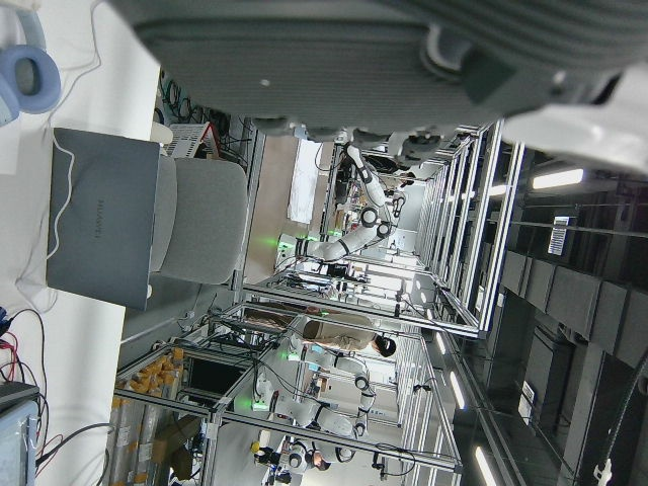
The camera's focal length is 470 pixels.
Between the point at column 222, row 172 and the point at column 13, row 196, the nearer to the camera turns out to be the point at column 13, row 196.
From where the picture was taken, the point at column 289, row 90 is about 10.6cm away.
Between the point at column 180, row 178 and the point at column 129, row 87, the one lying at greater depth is the point at column 180, row 178.
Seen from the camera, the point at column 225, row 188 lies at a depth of 123.0cm.
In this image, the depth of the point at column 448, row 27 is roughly 7.9cm.
